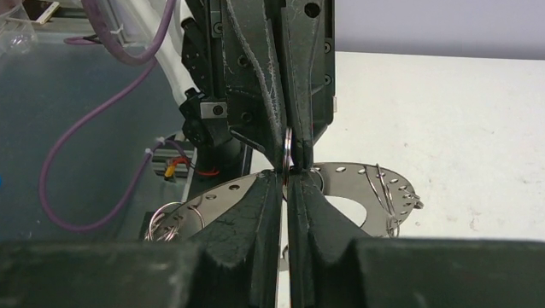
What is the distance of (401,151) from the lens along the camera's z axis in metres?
0.578

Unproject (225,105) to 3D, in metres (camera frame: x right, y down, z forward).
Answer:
(-0.026, -0.027, 0.208)

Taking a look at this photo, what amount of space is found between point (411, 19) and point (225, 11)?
0.597m

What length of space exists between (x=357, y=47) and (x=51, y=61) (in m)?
0.596

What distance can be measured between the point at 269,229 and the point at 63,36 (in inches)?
32.28

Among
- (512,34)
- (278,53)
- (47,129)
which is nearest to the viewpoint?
(278,53)

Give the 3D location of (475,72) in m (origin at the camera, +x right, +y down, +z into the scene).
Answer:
(0.391, -0.157, 0.683)

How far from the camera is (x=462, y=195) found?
0.530 meters

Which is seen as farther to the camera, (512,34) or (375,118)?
(512,34)

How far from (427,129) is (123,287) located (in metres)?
0.635

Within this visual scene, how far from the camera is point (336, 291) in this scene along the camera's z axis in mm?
46

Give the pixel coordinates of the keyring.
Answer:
[351,184]

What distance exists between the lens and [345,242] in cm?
7.8

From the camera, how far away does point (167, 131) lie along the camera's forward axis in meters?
0.608

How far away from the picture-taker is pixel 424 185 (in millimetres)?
541

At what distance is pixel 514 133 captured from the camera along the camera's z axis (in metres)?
0.594

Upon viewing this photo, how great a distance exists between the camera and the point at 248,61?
0.182 m

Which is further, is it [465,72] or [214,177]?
[465,72]
